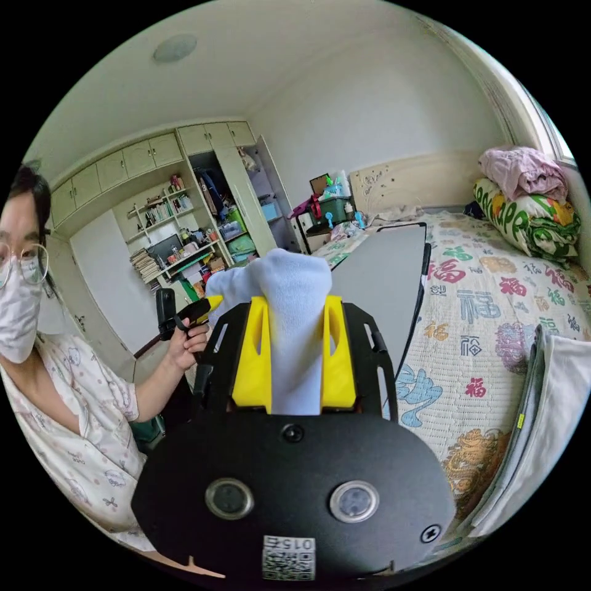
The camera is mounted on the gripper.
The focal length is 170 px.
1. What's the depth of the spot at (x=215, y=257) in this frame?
Maybe 3.22 m.
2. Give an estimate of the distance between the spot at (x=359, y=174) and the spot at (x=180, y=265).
~3.47 m
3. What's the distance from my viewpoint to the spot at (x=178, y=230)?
Maybe 2.92 m.
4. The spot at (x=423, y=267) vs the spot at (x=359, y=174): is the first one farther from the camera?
Nope
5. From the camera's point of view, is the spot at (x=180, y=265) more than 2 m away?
Yep
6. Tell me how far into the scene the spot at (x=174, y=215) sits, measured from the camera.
I'd say 2.72 m.
